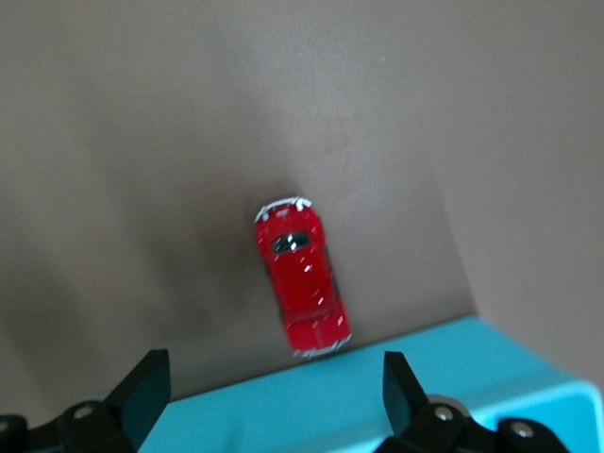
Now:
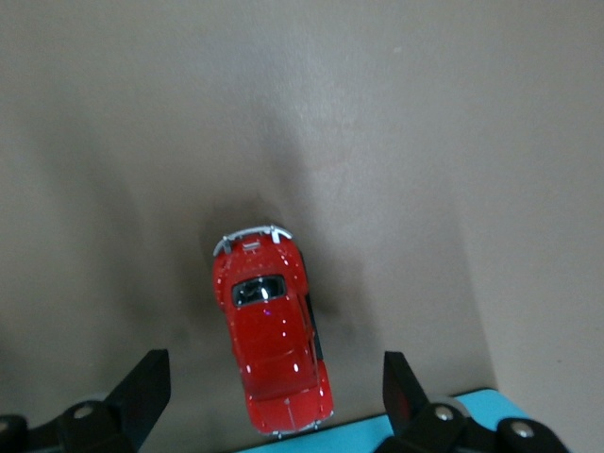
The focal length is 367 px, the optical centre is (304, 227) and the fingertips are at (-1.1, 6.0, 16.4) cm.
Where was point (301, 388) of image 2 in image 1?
[323, 311]
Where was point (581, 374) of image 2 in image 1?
[545, 299]
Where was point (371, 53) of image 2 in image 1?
[362, 63]
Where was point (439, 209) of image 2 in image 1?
[422, 179]
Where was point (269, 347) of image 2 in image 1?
[300, 281]
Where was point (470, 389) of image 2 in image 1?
[456, 315]
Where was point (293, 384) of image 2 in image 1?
[318, 311]
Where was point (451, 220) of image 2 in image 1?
[432, 186]
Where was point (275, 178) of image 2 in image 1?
[296, 162]
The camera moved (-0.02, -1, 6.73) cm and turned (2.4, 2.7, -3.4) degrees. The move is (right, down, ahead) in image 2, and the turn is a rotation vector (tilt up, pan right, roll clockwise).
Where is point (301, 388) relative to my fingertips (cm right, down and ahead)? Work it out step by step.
Same point in image 1: (323, 311)
Lens distortion: small
With the camera's turn undone = (323, 311) rotated by (-2.4, -2.7, 3.4) degrees = (300, 328)
Disparity in y = 328 − 388 = -60 px
Pixels from centre = 328 − 227 = 101 px
Depth = (focal length × move down − pixels from centre × move ahead) ÷ disparity = (367 × (-1) − 101 × 6.73) ÷ (-60) = (-367 − 679.73) ÷ (-60) = -1046.73 ÷ (-60) = 17.4 cm
Right of the camera = (x − centre x) × depth ÷ focal length = (301 − 304) × 17.4 ÷ 367 = -0.1 cm
Down from the camera = (y − centre y) × depth ÷ focal length = (388 − 227) × 17.4 ÷ 367 = 7.6 cm
From the fingertips = (right, down, depth) − fingertips = (-0.1, 7.6, 17.4) − (-1.1, 6.0, 16.4) = (1.0, 1.6, 1.0) cm
Between the fingers? no
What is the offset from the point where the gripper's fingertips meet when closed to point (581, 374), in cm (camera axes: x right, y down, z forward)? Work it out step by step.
Same point in image 1: (545, 299)
Lens distortion: small
With the camera's turn undone = (545, 299) rotated by (-2.4, -2.7, 3.4) degrees = (518, 326)
Disparity in x = 518 − 581 = -63 px
Pixels from centre = 518 − 304 = 214 px
Depth = (focal length × move right − pixels from centre × move ahead) ÷ disparity = (367 × (-0.02) − 214 × 6.73) ÷ (-63) = (-7.34 − 1440.22) ÷ (-63) = -1447.56 ÷ (-63) = 23.0 cm
Right of the camera ≈ 17.6 cm
Down from the camera ≈ 9.3 cm
From the fingertips = (right, down, depth) − fingertips = (17.6, 9.3, 23.0) − (-1.1, 6.0, 16.4) = (18.7, 3.3, 6.6) cm
Between the fingers? no
